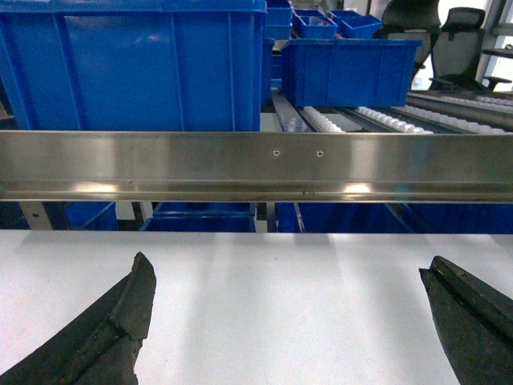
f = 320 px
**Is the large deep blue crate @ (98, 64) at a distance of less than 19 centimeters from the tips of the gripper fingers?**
no

